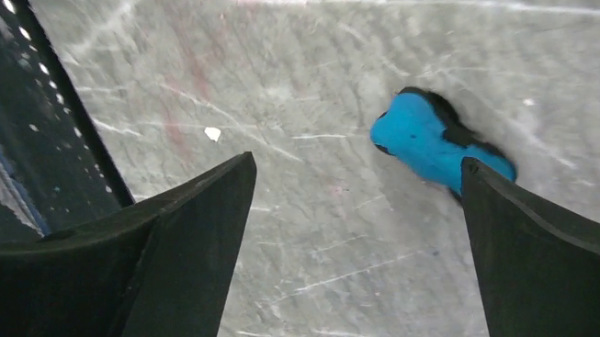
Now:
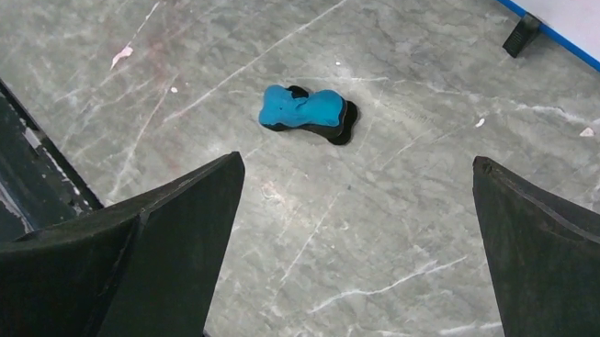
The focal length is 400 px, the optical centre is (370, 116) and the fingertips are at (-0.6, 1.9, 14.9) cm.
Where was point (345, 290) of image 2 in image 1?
[366, 335]
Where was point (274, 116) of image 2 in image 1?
[401, 139]
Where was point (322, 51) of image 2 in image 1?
[521, 71]
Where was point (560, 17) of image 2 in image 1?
out of view
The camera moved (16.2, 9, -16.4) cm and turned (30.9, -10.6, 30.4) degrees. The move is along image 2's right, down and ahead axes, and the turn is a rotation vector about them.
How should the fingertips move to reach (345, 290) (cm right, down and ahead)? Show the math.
Same point in image 1: (366, 335)
Lens distortion: small
Corrected for the turn = (366, 335) rotated by (-30.9, 10.6, -30.4) degrees = (753, 725)
Parallax in y = 725 − 290 = 435 px
Pixels from centre = 725 − 116 = 609 px
Depth = (focal length × move down − pixels from centre × move ahead) / parallax = (400 × 9 − 609 × (-16.4)) / 435 = (3600 − (-9987.6)) / 435 = 13587.6 / 435 = 31.2 cm
Right of the camera = (x − centre x) × depth / focal length = (345 − 370) × 31.2 / 400 = -1.9 cm
Down from the camera = (y − centre y) × depth / focal length = (290 − 116) × 31.2 / 400 = 13.6 cm
Offset = (right, down, depth) − fingertips = (-1.9, 13.6, 31.2) − (-0.6, 1.9, 14.9) = (-1.3, 11.7, 16.3) cm
Would closing now pinch that exact spot? no
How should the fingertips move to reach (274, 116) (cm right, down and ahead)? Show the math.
Same point in image 1: (401, 139)
Lens distortion: small
Corrected for the turn = (401, 139) rotated by (-30.9, 10.6, -30.4) degrees = (564, 333)
Parallax in x = 564 − 274 = 290 px
Pixels from centre = 564 − 370 = 194 px
Depth = (focal length × move right − pixels from centre × move ahead) / parallax = (400 × 16.2 − 194 × (-16.4)) / 290 = (6480 − (-3181.6)) / 290 = 9661.6 / 290 = 33.3 cm
Right of the camera = (x − centre x) × depth / focal length = (274 − 370) × 33.3 / 400 = -8.0 cm
Down from the camera = (y − centre y) × depth / focal length = (116 − 116) × 33.3 / 400 = 0.0 cm
Offset = (right, down, depth) − fingertips = (-8.0, 0.0, 33.3) − (-0.6, 1.9, 14.9) = (-7.4, -1.9, 18.4) cm
Would closing now pinch that exact spot? no
